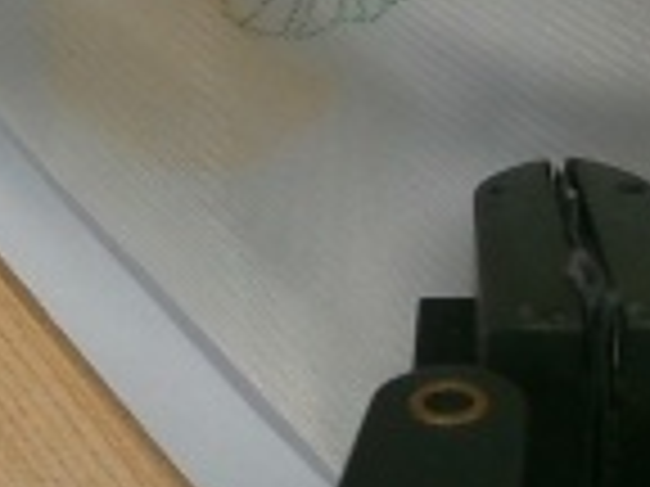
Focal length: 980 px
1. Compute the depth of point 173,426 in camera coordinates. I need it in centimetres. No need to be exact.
About 12 cm from the camera.
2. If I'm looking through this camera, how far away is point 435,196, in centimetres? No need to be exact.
Somewhere near 12 cm.
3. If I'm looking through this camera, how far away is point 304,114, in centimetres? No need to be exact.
I'd say 13 cm.
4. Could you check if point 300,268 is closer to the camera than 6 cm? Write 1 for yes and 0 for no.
0
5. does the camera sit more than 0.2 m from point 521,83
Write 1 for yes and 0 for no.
0
